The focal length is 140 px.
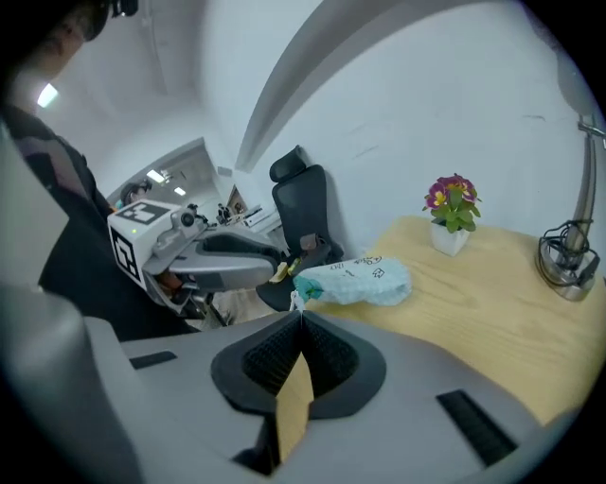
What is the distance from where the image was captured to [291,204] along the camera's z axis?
100.3cm

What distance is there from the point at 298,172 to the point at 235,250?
2.718ft

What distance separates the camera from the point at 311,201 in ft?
2.83

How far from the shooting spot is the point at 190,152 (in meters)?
2.58

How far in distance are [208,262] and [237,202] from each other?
4.04 metres

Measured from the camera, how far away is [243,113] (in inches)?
30.37

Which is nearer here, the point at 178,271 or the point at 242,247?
the point at 178,271

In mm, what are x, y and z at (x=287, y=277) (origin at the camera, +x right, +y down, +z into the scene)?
(-99, 254, 962)

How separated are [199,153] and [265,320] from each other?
4.48 meters

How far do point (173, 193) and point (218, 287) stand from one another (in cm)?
561.5

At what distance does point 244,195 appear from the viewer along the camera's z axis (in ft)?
6.75

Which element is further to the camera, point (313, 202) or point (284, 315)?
point (313, 202)

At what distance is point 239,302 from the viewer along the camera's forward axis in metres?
1.73

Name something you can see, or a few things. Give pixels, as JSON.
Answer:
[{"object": "pouch", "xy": [360, 279]}]

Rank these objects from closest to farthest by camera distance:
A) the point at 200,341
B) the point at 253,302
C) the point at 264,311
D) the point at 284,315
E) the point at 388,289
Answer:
1. the point at 200,341
2. the point at 284,315
3. the point at 388,289
4. the point at 264,311
5. the point at 253,302

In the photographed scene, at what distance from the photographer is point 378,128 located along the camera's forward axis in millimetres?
427

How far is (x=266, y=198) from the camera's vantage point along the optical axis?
1871 mm

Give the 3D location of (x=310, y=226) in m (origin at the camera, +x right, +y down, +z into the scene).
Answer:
(0.055, -0.093, 0.926)
